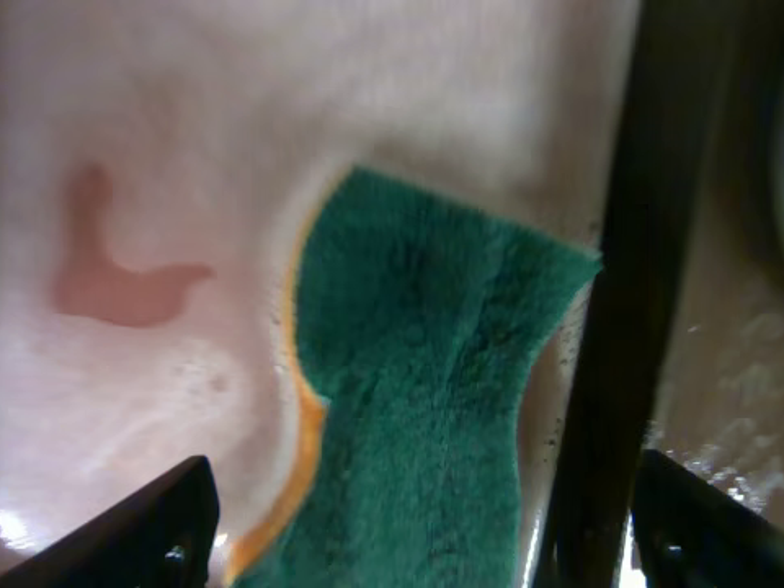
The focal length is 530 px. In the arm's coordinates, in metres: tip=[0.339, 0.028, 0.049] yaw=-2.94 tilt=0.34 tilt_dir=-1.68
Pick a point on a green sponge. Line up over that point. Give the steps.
Green sponge: pixel (427, 376)
Spot straight below the gripper: (410, 428)
Offset right in the image ≈ 0.004 m
Offset up in the image ≈ 0.013 m
Image right, in the arm's axes = (cos(yaw), sin(yaw)) = (cos(-2.94), sin(-2.94)) = (-0.980, -0.200)
Image up, in the arm's axes = (-sin(yaw), cos(yaw)) = (0.200, -0.980)
Move = offset right · image right + offset up · image up = 0.004 · (-0.980, -0.200) + 0.013 · (0.200, -0.980) = (-0.001, -0.014) m
New position = tip + move = (0.339, 0.028) + (-0.001, -0.014) = (0.338, 0.014) m
Distance to move = √((-0.001)² + (-0.014)²) = 0.014 m
Lined up before moving (within 0.02 m)? 0.014 < 0.02, so yes
